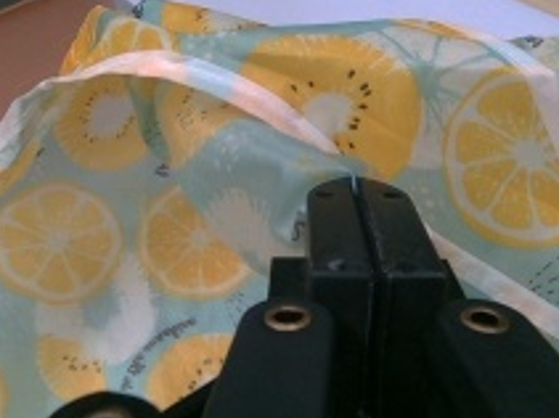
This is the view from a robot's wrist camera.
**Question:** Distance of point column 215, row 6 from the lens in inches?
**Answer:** 13.9 inches

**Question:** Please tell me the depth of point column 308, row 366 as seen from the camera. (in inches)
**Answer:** 2.4 inches

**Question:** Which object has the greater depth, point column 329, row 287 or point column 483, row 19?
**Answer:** point column 483, row 19

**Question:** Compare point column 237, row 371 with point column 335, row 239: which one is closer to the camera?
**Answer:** point column 237, row 371

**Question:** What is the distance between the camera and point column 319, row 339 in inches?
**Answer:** 2.6 inches

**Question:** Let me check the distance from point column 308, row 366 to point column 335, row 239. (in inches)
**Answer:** 1.1 inches

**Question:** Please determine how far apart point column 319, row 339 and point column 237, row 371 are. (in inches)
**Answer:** 0.4 inches

